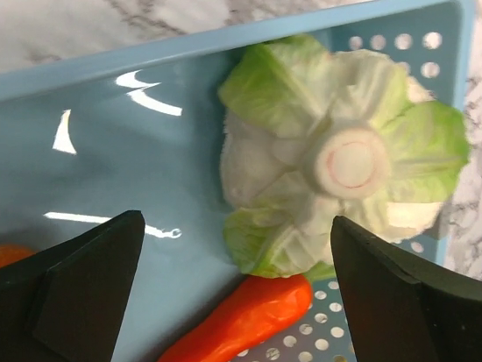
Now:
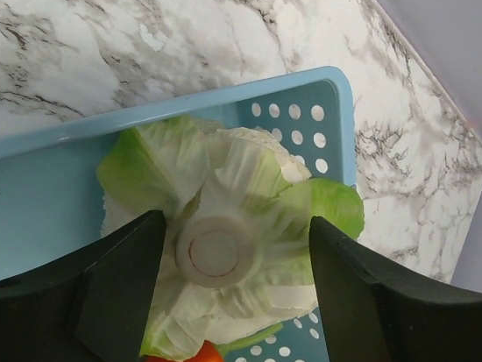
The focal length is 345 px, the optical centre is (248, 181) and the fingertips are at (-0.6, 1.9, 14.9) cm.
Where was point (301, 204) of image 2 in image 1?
[423, 124]
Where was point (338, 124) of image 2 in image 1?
[456, 51]
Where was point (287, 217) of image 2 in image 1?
[412, 135]
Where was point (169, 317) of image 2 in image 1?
[293, 234]
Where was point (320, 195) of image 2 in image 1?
[438, 117]
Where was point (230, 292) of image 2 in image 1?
[354, 207]
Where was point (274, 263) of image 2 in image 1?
[400, 178]
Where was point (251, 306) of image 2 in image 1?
[372, 222]
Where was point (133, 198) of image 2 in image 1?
[258, 117]
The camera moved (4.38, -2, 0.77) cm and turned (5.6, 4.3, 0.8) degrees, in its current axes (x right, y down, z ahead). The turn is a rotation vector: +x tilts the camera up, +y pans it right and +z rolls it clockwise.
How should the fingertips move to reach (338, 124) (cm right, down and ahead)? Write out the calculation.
Match in image 1: (456, 51)
Lens distortion: small
With the camera's turn undone = (456, 51) rotated by (-5.6, -4.3, -0.8) degrees = (415, 90)
Disparity in x = 415 - 338 = 77 px
Pixels from centre = 415 - 248 = 167 px
Depth = (focal length × move right - pixels from centre × move ahead) / disparity = (345 × 4.38 - 167 × 0.77) / 77 = (1511.1 - 128.59) / 77 = 1382.51 / 77 = 18.0 cm
Right of the camera = (x - centre x) × depth / focal length = (338 - 248) × 18.0 / 345 = 4.7 cm
Down from the camera = (y - centre y) × depth / focal length = (124 - 181) × 18.0 / 345 = -3.0 cm
Offset = (right, down, depth) - fingertips = (4.7, -3.0, 18.0) - (-0.6, 1.9, 14.9) = (5.3, -4.9, 3.1) cm
Would the fingertips close on that exact spot? no
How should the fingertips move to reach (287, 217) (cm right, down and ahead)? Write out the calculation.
Match in image 1: (412, 135)
Lens distortion: small
With the camera's turn undone = (412, 135) rotated by (-5.6, -4.3, -0.8) degrees = (380, 168)
Disparity in x = 380 - 287 = 93 px
Pixels from centre = 380 - 248 = 132 px
Depth = (focal length × move right - pixels from centre × move ahead) / disparity = (345 × 4.38 - 132 × 0.77) / 93 = (1511.1 - 101.64) / 93 = 1409.46 / 93 = 15.2 cm
Right of the camera = (x - centre x) × depth / focal length = (287 - 248) × 15.2 / 345 = 1.7 cm
Down from the camera = (y - centre y) × depth / focal length = (217 - 181) × 15.2 / 345 = 1.6 cm
Offset = (right, down, depth) - fingertips = (1.7, 1.6, 15.2) - (-0.6, 1.9, 14.9) = (2.3, -0.3, 0.3) cm
Would the fingertips close on that exact spot? maybe
